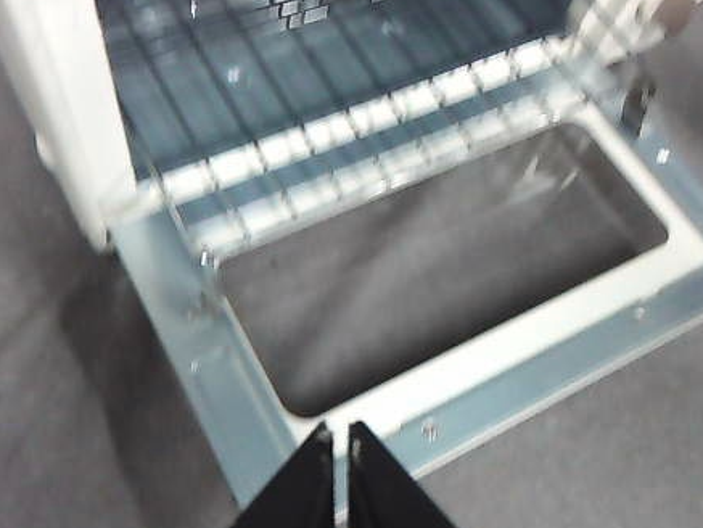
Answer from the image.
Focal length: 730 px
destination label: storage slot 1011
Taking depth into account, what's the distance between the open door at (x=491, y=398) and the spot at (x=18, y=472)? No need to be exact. 21 centimeters
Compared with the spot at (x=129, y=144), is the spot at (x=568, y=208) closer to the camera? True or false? false
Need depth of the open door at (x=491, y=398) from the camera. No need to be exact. 33 centimeters
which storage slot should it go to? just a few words storage slot 1011
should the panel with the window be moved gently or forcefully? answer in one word gently
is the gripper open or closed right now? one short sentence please it looks closed or very nearly so, with just a thin gap between the black fingers.
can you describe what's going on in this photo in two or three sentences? a pale metal appliance that looks like a small oven sits on a dark grey surface with its windowed front panel folded down. a wire rack runs across the inside, and the black tips of a gripper show at the bottom edge. the picture is a bit blurry.
